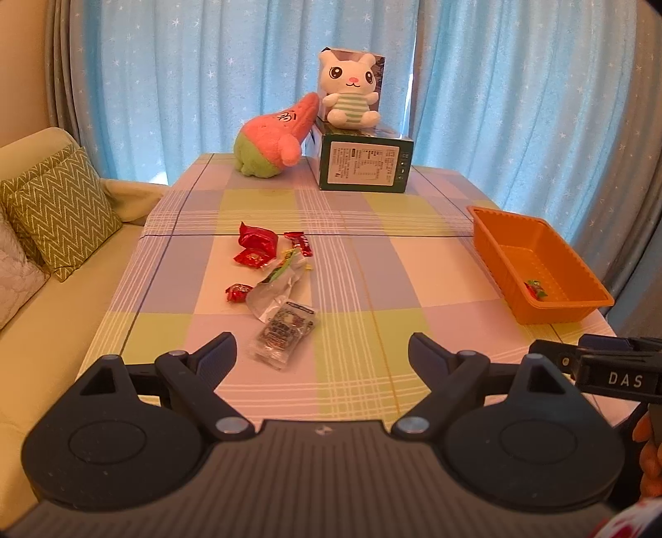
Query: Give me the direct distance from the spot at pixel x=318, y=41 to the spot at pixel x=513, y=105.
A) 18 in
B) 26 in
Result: B
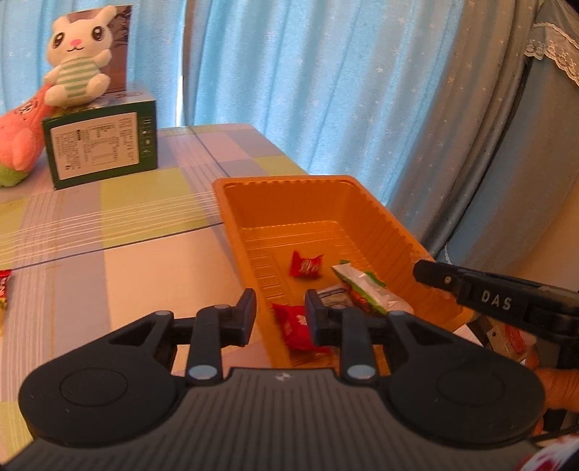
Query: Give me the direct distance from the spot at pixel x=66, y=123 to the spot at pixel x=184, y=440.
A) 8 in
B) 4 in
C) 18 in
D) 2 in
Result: C
